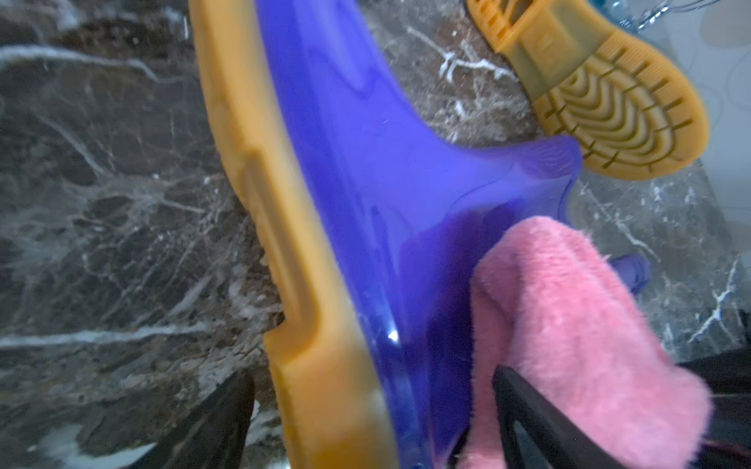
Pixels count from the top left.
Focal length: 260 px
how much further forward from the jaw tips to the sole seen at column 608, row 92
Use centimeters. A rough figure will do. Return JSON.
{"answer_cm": 18}
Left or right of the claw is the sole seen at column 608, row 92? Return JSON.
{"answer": "right"}
